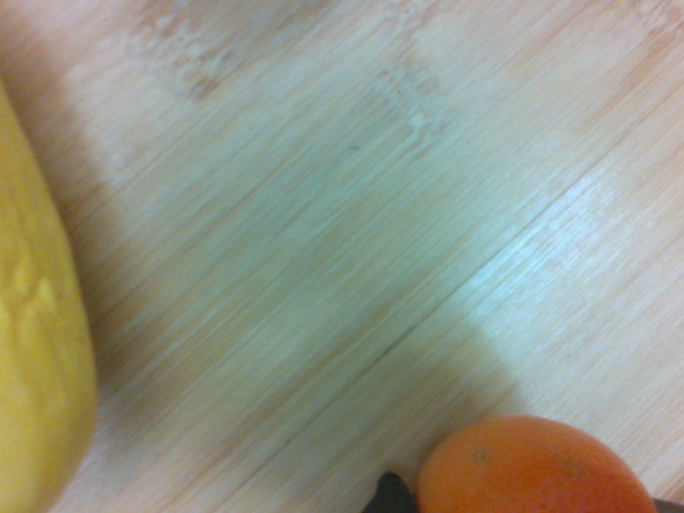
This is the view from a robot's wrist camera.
Prompt: How far does the camera sit from the spot at 341,340? A rough figure will do. Reply in plain English.
Response: Its depth is about 149 millimeters.

Prompt: Please compute the straight-line distance between the spot at 405,316 and the spot at 449,142. A rough figure will do. Reply in plain English.
Response: Looks like 42 millimeters.

Prompt: Range to the spot at 449,142? A rough figure will do. Reply in plain English.
Response: That's 149 millimeters.

Prompt: Estimate how far from the lens the spot at 313,267 is. A rough figure will do. Reply in plain English.
Response: Close to 146 millimeters.

Prompt: How distant is the spot at 445,326 from the spot at 289,114? A rough figure will do. Reply in plain English.
Response: They're about 61 millimeters apart.

Prompt: Could you tell me how far apart the spot at 341,340 and the spot at 313,267 really are? A rough figure will do. Reply in plain English.
Response: 18 millimeters

